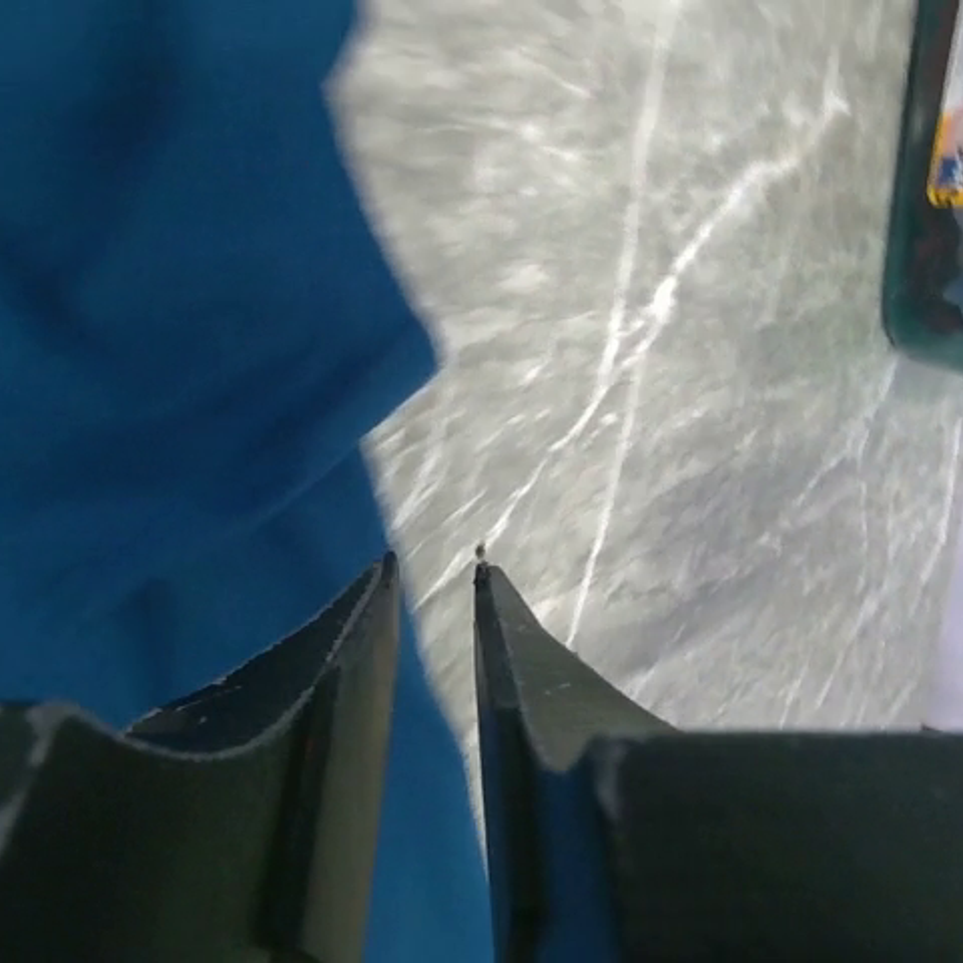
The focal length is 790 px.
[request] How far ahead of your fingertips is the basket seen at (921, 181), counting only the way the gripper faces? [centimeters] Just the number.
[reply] 29.4
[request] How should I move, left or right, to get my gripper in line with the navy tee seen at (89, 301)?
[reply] left
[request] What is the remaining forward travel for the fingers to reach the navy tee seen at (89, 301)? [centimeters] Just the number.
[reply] 6.9
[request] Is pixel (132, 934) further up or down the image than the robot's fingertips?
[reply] down
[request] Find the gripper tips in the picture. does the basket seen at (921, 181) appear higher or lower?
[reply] higher
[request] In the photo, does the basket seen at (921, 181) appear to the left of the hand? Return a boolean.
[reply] false
